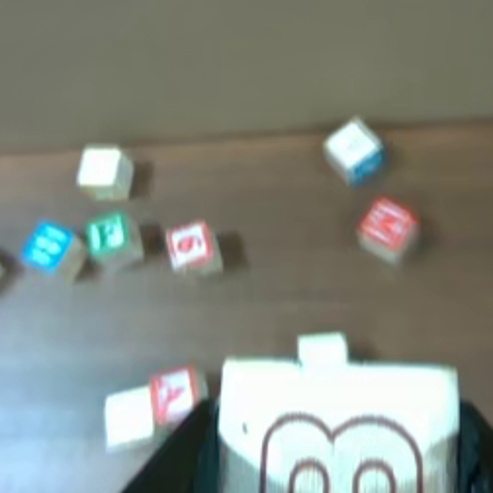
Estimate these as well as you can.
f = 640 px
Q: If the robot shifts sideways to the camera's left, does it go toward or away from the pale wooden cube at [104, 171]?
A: toward
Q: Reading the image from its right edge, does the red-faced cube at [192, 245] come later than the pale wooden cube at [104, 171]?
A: no
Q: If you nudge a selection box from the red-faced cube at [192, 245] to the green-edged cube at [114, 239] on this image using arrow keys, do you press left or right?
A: left
